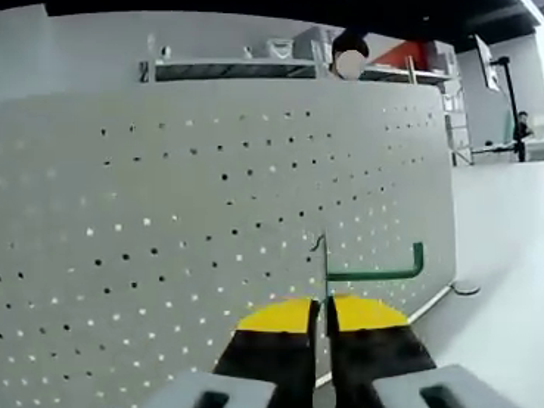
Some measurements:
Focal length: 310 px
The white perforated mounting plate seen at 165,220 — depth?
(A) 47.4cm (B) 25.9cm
(B) 25.9cm
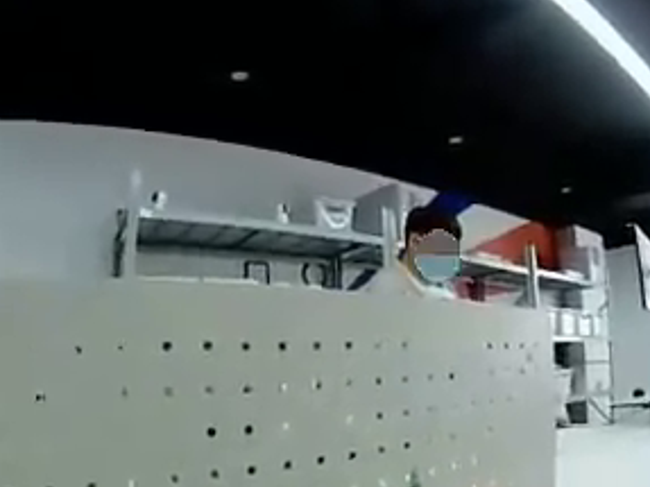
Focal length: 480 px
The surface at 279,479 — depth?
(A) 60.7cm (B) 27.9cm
(B) 27.9cm
